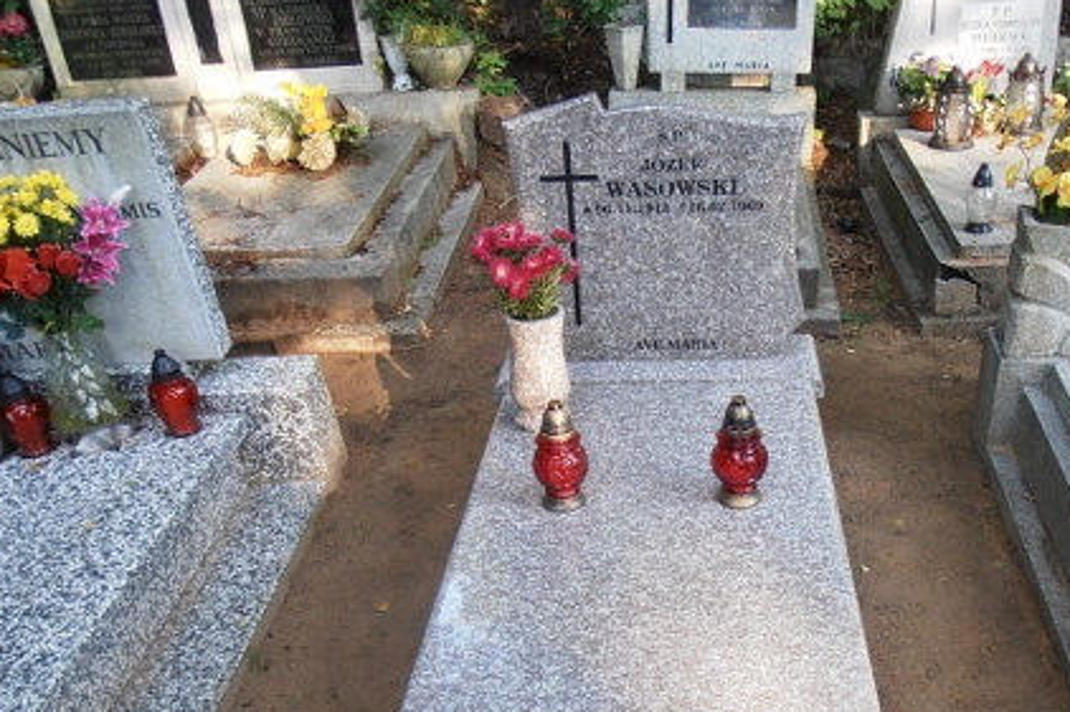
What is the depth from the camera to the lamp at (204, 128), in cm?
470.5
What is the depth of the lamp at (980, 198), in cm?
361.2
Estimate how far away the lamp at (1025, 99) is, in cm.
455.4
